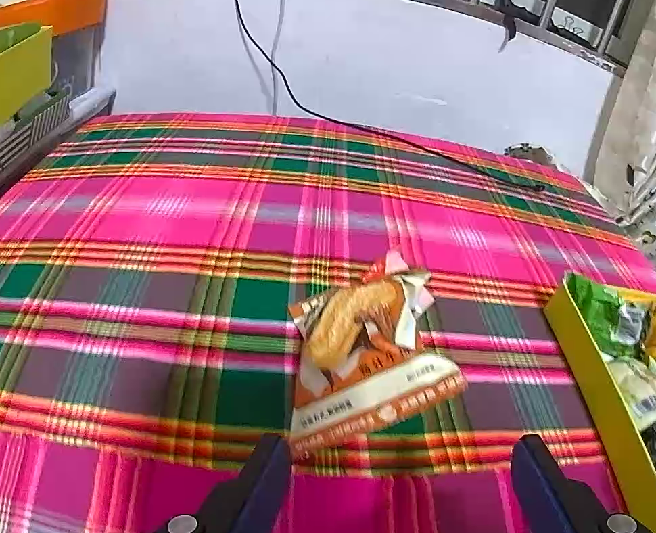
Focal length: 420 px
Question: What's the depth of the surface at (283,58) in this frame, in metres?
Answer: 0.698 metres

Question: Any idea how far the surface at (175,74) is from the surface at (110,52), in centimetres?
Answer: 15.9 centimetres

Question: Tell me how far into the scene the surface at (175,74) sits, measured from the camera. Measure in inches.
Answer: 27.9 inches

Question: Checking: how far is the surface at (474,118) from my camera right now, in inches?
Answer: 29.3 inches

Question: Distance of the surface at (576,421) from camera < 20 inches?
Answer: Yep

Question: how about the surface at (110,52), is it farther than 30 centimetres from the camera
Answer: Yep

